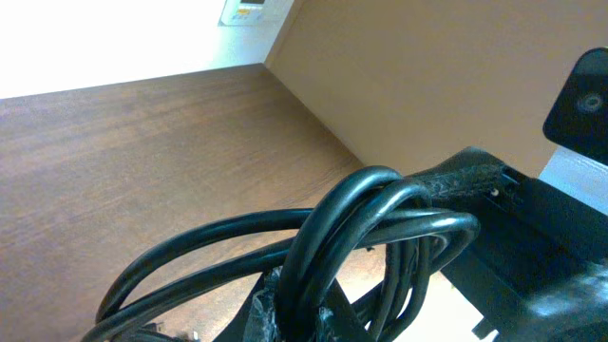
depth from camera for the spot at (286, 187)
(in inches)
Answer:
26.3 in.
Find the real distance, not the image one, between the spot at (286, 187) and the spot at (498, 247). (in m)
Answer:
0.536 m.
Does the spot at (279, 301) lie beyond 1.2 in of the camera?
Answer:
Yep.
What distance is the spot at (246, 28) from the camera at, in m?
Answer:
0.772 m.
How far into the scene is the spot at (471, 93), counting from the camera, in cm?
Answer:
69.0 cm.
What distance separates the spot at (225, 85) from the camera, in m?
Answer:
0.788 m.
